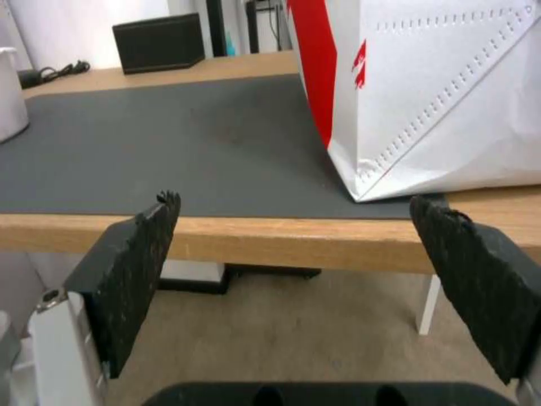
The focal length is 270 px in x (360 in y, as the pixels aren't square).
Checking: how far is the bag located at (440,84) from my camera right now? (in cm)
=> 19.2 centimetres
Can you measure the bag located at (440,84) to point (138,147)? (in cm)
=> 34.3 centimetres
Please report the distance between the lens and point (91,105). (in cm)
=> 54.5 centimetres
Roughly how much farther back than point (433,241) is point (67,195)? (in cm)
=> 18.6 centimetres
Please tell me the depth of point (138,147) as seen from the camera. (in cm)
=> 36.4 centimetres
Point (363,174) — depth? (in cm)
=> 22.0 centimetres
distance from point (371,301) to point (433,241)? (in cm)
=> 112.7 centimetres
